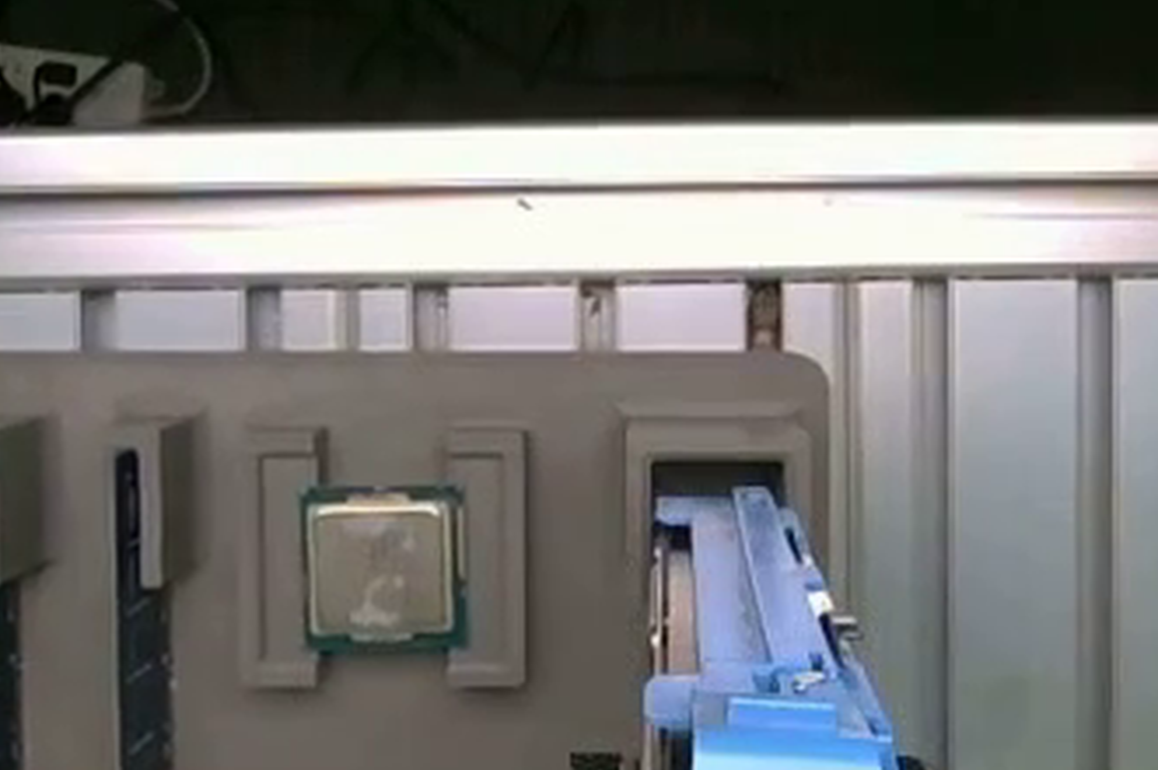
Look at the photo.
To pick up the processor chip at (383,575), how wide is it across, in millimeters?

35

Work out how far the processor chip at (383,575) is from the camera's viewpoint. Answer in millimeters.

313

